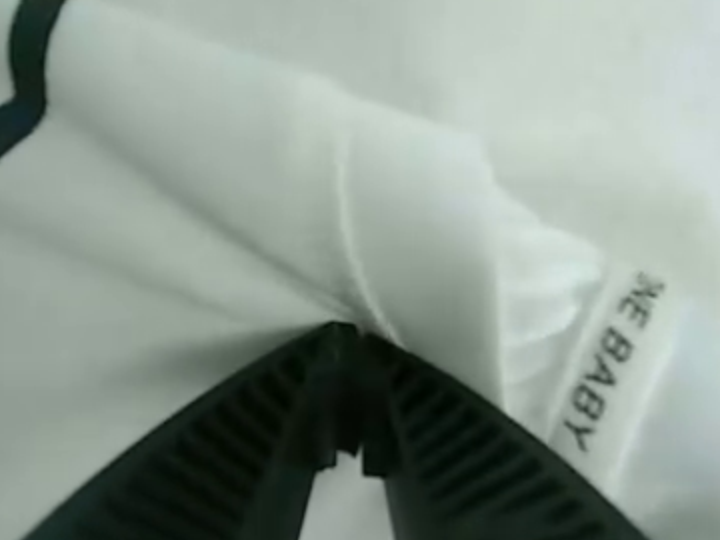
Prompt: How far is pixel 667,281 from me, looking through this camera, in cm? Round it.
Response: about 12 cm

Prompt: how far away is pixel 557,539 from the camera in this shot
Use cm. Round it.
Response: about 9 cm

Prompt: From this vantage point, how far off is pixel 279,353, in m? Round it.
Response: about 0.12 m

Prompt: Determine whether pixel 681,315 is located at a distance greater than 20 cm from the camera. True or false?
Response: false

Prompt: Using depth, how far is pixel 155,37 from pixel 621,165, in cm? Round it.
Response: about 6 cm

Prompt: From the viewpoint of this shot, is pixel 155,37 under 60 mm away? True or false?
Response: false

